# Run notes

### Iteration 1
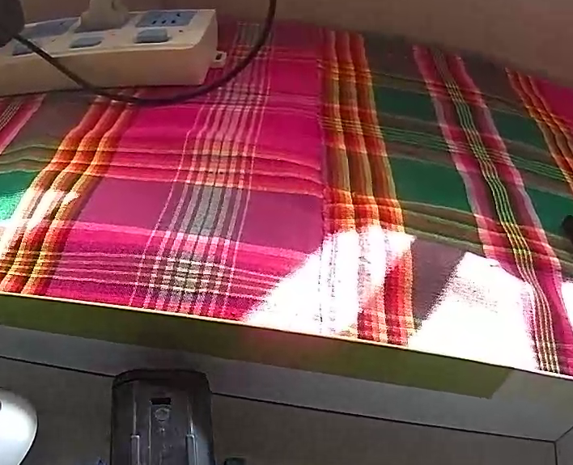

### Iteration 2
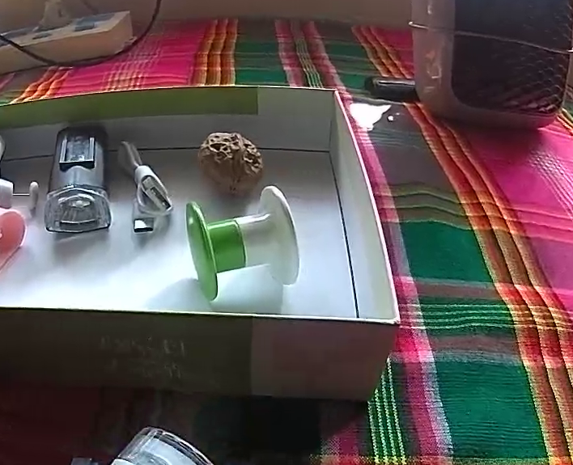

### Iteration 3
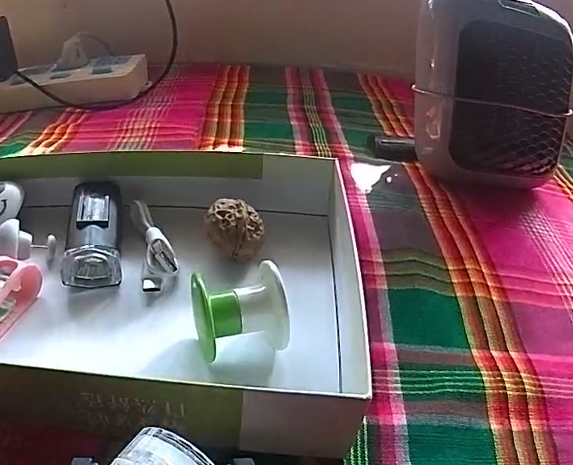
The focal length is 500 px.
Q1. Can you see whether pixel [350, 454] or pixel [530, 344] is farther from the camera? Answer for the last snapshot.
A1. pixel [530, 344]

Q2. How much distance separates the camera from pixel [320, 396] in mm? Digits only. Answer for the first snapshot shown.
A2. 129

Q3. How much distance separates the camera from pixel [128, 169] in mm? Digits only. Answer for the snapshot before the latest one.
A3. 225

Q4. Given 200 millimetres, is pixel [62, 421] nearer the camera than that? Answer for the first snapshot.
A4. yes

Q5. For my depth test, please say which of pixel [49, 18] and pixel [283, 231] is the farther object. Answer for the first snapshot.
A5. pixel [49, 18]

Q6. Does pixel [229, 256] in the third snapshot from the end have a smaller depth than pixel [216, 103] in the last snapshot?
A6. yes

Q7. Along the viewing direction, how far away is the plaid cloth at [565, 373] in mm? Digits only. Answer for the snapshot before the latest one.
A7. 158

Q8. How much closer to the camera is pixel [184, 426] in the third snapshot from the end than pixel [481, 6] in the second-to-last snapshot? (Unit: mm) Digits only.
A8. 149

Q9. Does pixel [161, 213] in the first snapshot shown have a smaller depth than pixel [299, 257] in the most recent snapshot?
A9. yes

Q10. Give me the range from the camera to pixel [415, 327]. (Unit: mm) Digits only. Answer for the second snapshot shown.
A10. 168

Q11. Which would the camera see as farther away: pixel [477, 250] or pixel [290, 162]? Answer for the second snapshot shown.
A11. pixel [290, 162]

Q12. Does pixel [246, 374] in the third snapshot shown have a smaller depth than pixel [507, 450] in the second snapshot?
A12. no

